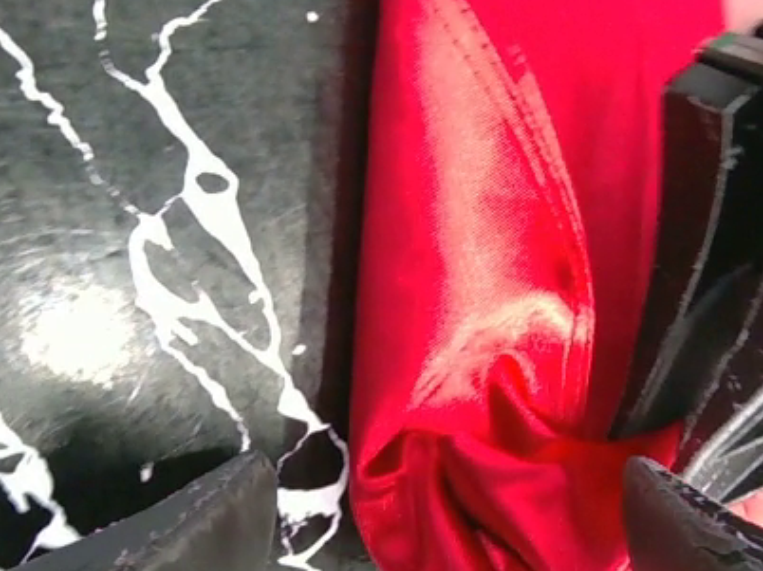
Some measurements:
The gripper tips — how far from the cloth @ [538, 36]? 123 millimetres.
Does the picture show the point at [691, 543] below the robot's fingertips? Yes.
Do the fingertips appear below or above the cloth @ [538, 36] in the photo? Below.
